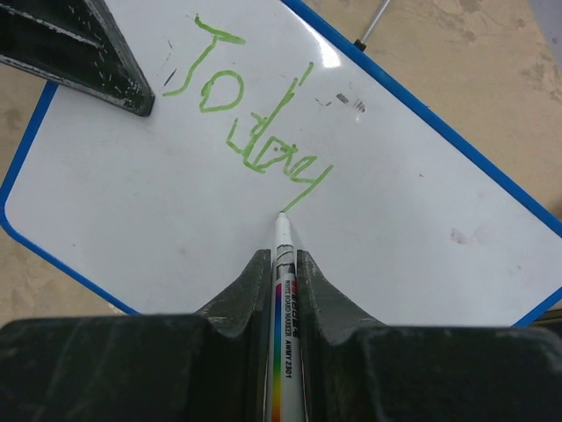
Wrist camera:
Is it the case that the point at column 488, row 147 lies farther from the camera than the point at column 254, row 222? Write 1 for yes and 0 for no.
1
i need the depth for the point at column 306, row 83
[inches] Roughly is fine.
about 7 in
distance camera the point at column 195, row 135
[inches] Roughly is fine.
about 7 in
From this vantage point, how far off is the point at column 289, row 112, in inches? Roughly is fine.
about 7 in
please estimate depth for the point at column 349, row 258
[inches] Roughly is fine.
about 8 in
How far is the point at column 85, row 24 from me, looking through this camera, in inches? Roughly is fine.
about 6 in
